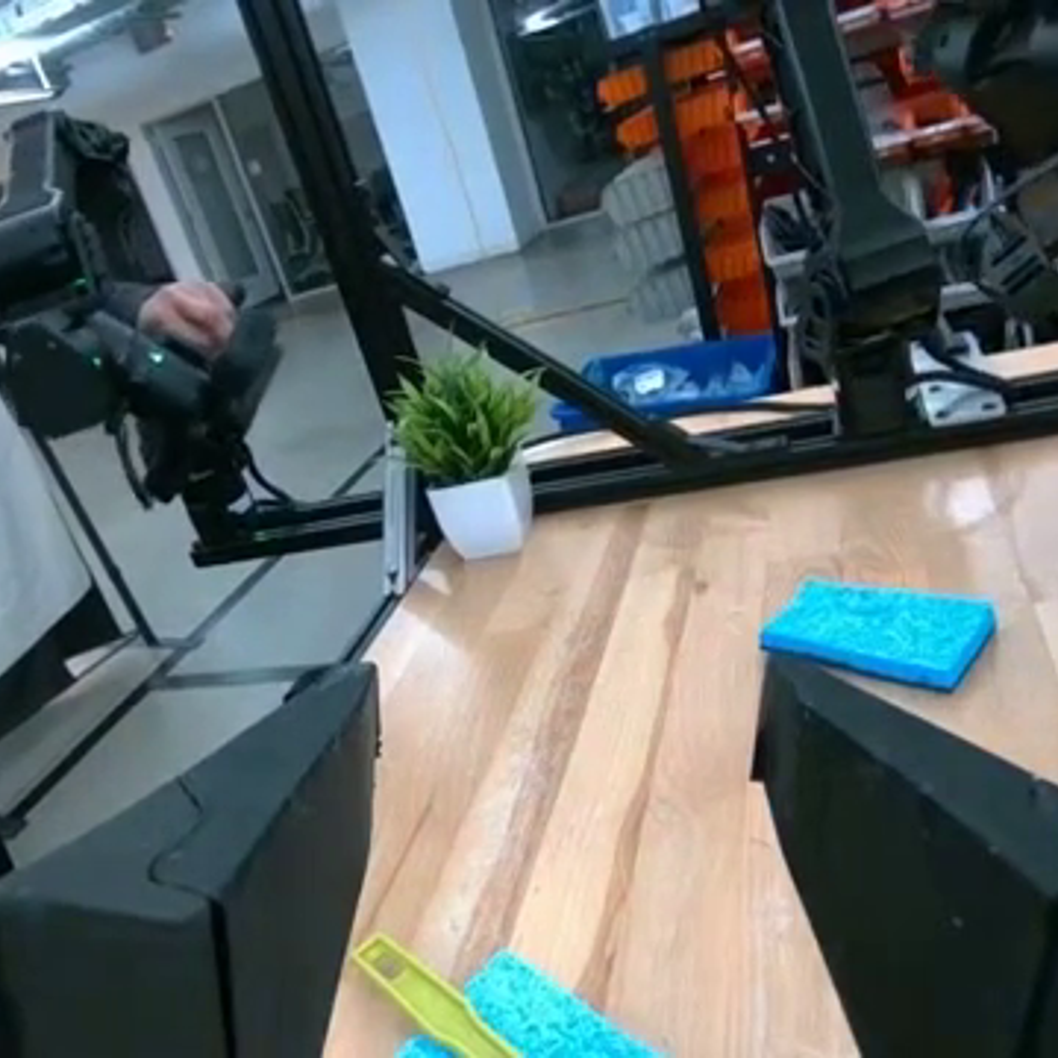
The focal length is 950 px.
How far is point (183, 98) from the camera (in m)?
5.184
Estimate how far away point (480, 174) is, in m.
5.654
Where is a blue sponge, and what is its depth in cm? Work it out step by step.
Position in the image: (897, 633)
Opposite edges: (773, 618), (982, 647)
Size in pixels = sqrt((982 - 773)^2 + (647 - 618)^2) = 211 px
Physical size: about 10.5 cm
Depth = focal length * physical size / size in pixels = 950 * 10.5 / 211 = 47.3 cm
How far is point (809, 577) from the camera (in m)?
0.589
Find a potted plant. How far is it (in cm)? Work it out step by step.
Position in the image: (459, 409)
Opposite edges: (464, 357), (464, 556)
Size in pixels = 556 - 357 = 199 px
Physical size: about 15.5 cm
Depth = focal length * physical size / size in pixels = 950 * 15.5 / 199 = 74.0 cm
